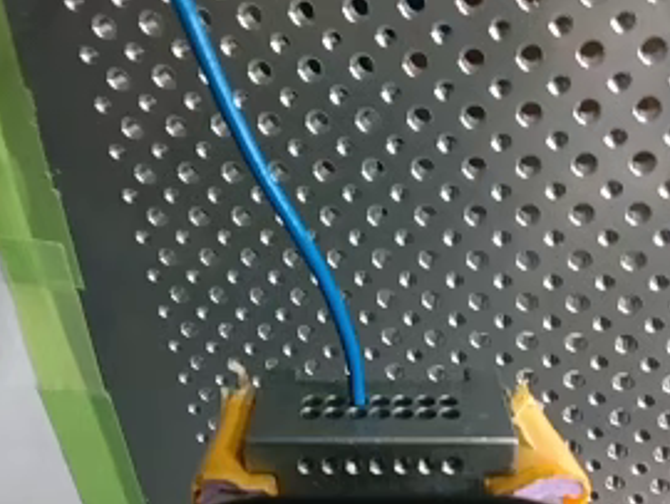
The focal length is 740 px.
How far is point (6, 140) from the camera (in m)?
0.33
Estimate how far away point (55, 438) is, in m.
0.43
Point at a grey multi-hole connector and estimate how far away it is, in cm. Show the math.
Position in the image: (420, 443)
Edge pixels: (249, 434), (514, 434)
Size in pixels = 514 - 249 = 265 px
Real size ~ 4.0 cm
Distance = focal length * real size / size in pixels = 740 * 4.0 / 265 = 11.2 cm
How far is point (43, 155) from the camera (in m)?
0.33
